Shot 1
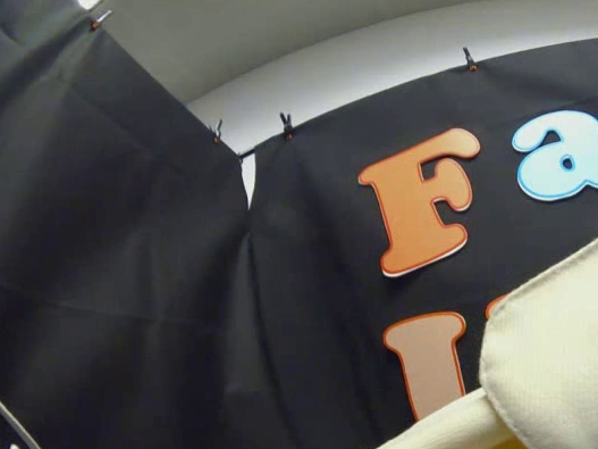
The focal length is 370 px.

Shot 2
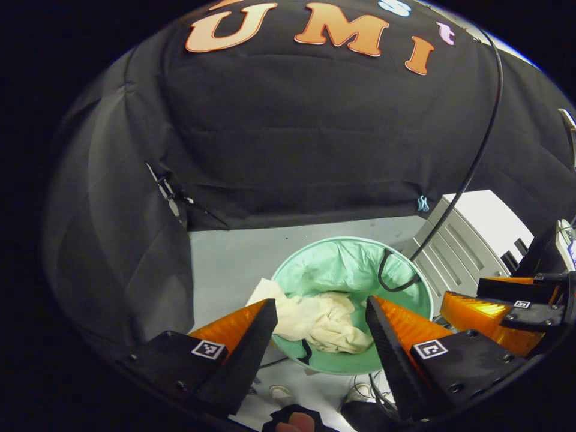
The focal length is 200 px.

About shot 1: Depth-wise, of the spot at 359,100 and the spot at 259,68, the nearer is the spot at 359,100.
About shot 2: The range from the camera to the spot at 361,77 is 0.464m.
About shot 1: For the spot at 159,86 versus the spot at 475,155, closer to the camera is the spot at 475,155.
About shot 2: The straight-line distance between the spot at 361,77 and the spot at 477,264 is 0.828m.
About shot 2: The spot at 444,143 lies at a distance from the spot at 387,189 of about 0.411m.
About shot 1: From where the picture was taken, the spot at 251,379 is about 0.735m away.
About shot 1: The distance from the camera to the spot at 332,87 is 1.158m.
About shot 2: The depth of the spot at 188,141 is 0.634m.
